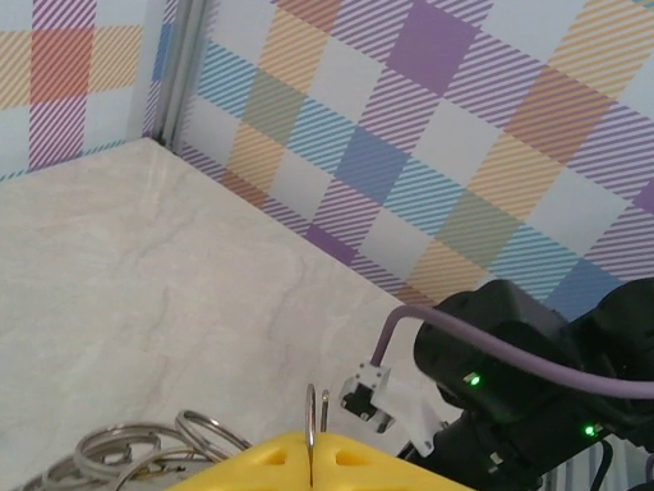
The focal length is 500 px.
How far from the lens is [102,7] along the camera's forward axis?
2.021 feet

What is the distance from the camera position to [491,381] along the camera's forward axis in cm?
26.3

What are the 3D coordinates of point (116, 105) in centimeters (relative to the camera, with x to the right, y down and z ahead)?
(-30.6, -20.4, 72.8)

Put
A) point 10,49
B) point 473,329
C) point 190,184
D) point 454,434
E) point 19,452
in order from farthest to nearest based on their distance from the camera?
point 190,184
point 10,49
point 19,452
point 454,434
point 473,329

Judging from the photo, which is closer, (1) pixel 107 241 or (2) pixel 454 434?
(2) pixel 454 434

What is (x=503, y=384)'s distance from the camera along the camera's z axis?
0.868 feet

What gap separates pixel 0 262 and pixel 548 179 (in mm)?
639

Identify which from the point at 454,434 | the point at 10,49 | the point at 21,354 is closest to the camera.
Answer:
the point at 454,434

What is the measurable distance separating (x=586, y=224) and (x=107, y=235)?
594 millimetres

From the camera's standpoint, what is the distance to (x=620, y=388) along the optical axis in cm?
23.7

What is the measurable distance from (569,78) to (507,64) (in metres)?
0.071

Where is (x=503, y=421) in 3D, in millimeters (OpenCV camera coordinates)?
(99, 99, 279)

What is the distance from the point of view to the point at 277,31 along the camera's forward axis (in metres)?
0.723

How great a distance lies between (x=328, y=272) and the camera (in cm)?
69.9

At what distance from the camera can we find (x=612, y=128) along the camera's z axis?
0.601 m

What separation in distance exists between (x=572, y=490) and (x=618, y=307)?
38.3 cm

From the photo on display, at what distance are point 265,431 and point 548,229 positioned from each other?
45.2 cm

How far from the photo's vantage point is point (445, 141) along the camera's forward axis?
2.247 ft

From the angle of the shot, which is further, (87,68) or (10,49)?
(87,68)

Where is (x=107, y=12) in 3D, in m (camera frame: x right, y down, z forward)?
(-0.274, -0.291, 0.627)

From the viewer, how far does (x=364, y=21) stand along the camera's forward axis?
0.671m

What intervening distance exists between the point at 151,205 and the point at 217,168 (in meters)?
0.212
